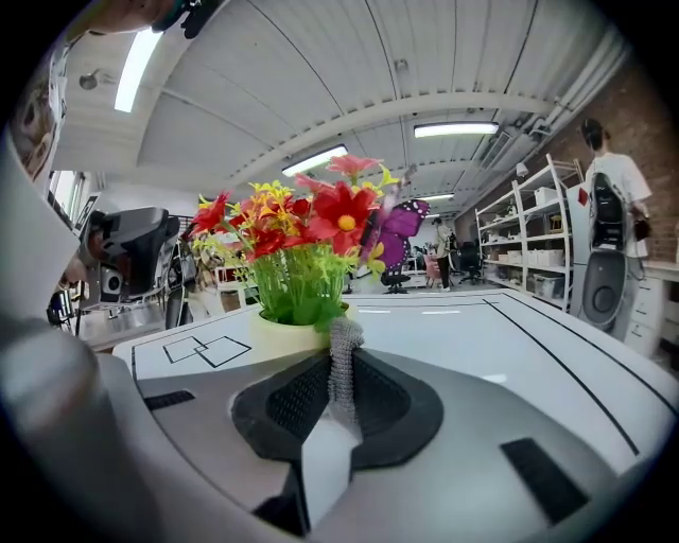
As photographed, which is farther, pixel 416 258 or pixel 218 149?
pixel 416 258

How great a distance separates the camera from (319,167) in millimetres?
3099

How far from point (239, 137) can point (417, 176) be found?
405.2 cm

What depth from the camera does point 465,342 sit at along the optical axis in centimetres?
18.0

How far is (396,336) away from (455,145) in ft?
12.793

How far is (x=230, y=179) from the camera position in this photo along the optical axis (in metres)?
2.822

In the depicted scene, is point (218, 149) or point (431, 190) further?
point (431, 190)

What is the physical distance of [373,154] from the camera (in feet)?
9.089

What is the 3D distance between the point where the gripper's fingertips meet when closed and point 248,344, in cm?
21.2

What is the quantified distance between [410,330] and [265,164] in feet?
10.797

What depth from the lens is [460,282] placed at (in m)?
3.845

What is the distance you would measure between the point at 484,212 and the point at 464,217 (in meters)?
1.727

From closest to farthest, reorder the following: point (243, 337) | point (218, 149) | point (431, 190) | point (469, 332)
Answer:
point (469, 332), point (243, 337), point (218, 149), point (431, 190)

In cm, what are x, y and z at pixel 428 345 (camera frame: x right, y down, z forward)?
(12.0, 10.5, 19.6)

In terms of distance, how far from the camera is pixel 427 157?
281.0cm

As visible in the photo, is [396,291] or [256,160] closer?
[256,160]

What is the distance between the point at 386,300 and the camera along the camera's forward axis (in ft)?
1.470

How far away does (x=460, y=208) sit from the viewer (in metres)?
4.746

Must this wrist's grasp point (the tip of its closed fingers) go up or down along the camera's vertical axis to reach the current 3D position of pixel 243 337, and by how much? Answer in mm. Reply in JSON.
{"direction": "down", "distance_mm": 74}

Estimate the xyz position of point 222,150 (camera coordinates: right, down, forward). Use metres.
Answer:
(-2.014, -2.022, 1.930)

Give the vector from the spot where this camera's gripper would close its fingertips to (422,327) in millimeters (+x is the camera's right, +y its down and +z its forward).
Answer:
(148, 47, 147)

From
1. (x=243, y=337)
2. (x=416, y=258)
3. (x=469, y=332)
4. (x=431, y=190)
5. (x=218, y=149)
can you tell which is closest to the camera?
(x=469, y=332)

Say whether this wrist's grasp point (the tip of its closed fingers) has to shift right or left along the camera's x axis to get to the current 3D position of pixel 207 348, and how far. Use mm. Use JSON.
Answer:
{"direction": "left", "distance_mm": 226}

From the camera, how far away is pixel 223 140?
1734mm

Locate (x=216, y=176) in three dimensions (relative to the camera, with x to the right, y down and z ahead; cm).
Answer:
(-267.8, -200.7, 261.6)

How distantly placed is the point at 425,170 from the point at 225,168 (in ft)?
14.361

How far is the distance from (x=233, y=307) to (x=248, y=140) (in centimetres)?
278.6
